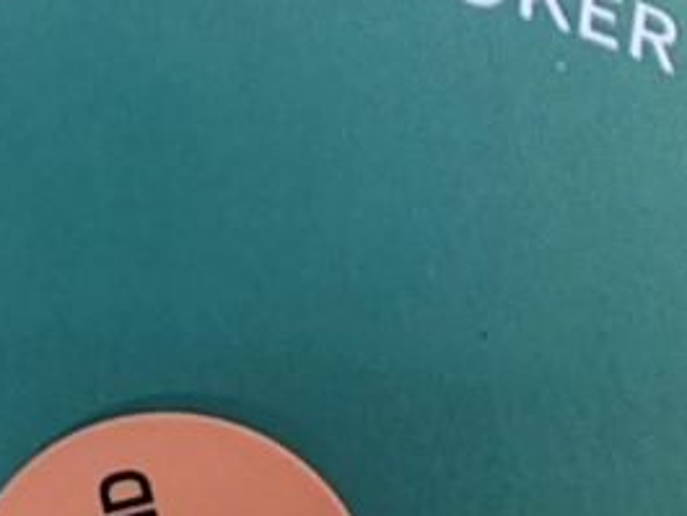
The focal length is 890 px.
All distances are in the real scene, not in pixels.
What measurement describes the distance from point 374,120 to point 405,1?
0.021 metres

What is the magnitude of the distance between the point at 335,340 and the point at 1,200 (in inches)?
1.81

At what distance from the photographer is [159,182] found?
11.2cm

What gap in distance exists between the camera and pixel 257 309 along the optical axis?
0.357ft

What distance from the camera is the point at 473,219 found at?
117mm

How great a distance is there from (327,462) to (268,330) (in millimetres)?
18

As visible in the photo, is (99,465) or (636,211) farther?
(636,211)

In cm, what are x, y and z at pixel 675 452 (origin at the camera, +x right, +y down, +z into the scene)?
(4.5, 2.5, 11.2)

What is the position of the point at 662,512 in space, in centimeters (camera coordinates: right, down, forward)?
(4.2, 3.2, 10.9)

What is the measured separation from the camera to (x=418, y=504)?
10.4cm

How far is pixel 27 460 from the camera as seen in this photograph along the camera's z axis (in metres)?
0.098

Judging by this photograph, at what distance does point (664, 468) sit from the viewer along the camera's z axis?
0.364ft

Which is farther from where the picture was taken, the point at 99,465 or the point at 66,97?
the point at 66,97

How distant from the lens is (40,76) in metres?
0.114

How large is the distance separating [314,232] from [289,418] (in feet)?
0.078

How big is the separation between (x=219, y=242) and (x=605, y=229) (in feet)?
0.172

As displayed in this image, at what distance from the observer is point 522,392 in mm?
111

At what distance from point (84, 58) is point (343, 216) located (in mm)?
41

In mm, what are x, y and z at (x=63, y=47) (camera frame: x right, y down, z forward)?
(-38, -29, 116)

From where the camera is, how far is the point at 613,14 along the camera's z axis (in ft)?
0.434
